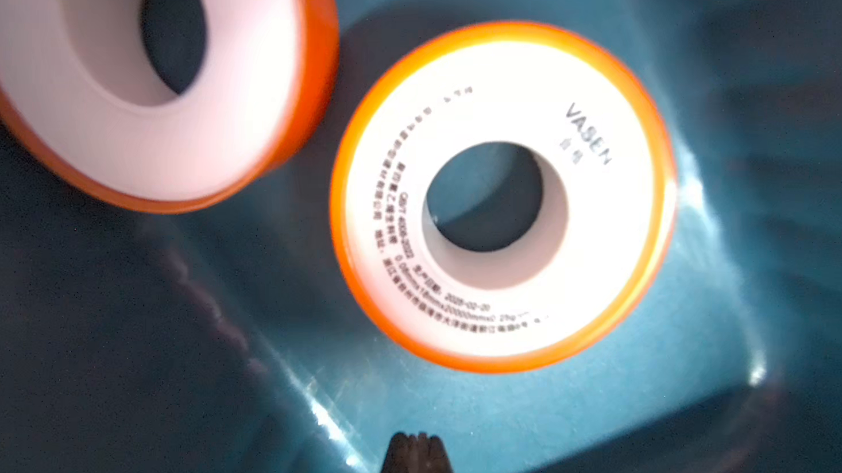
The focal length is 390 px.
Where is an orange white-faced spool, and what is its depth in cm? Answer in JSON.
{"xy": [491, 312], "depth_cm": 8.6}
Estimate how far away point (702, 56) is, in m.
0.08
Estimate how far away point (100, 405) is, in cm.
8.8
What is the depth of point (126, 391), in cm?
9.3
